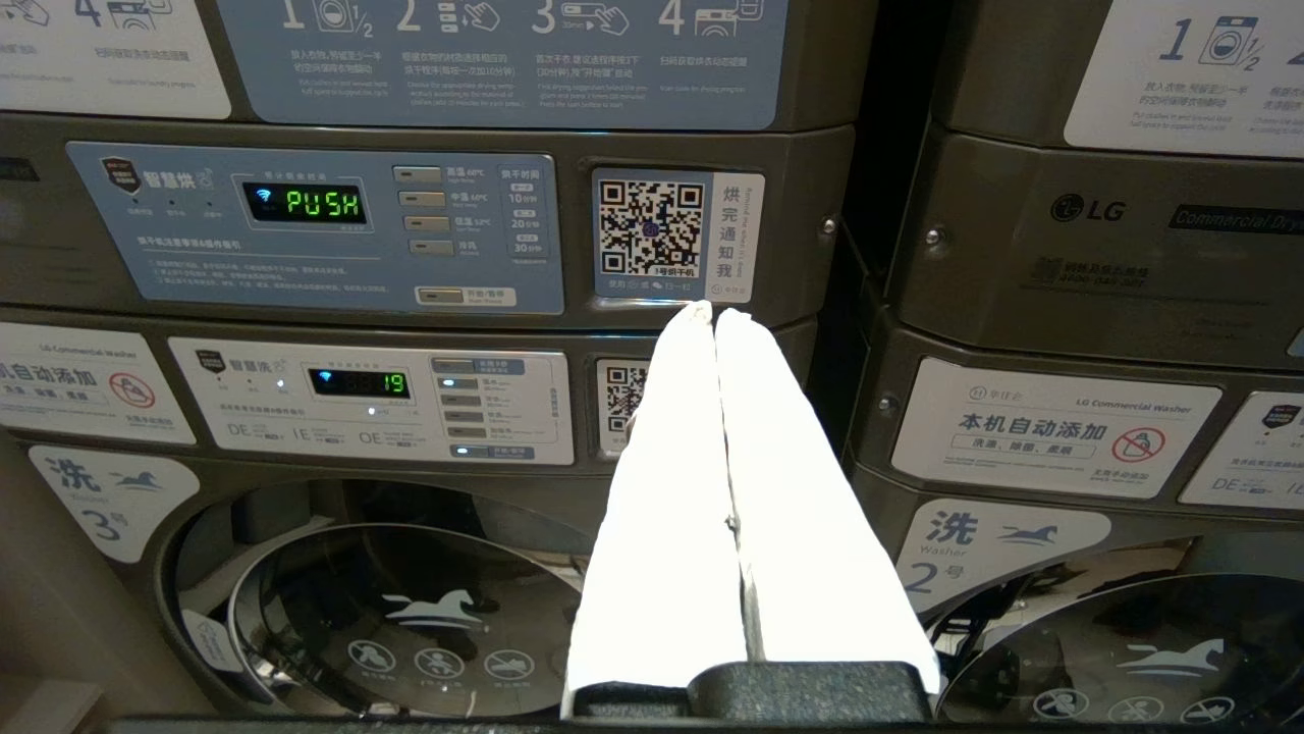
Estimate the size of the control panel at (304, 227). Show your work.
Actual span: about 28.0 cm
Edges: (105, 222), (558, 235)
Span in the image = sqrt((558 - 105)^2 + (235 - 222)^2) = 453 px
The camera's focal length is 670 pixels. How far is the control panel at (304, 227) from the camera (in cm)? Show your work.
Depth = focal length * actual span / span in the image = 670 * 28.0 / 453 = 41.4 cm
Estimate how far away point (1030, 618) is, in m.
0.61
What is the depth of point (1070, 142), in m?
0.35
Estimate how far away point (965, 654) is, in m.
0.64
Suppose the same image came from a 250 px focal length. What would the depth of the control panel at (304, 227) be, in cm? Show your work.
Depth = focal length * actual span / span in the image = 250 * 28.0 / 453 = 15.5 cm
